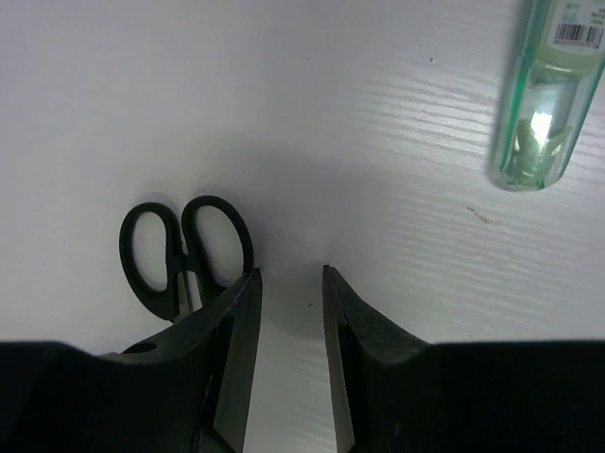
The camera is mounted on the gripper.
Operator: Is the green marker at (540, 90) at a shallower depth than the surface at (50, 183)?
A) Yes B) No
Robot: A) Yes
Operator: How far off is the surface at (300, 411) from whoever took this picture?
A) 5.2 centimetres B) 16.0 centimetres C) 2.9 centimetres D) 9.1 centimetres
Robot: B) 16.0 centimetres
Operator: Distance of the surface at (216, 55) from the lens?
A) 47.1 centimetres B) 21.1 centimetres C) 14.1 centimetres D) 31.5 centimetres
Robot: C) 14.1 centimetres
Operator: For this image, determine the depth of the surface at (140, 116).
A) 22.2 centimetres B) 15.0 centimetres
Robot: B) 15.0 centimetres
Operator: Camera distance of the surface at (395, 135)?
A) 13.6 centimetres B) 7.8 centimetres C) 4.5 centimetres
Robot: A) 13.6 centimetres
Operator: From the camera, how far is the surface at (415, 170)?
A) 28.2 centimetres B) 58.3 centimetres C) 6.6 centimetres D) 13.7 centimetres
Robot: D) 13.7 centimetres
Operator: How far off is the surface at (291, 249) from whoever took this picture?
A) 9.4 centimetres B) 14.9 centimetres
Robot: B) 14.9 centimetres
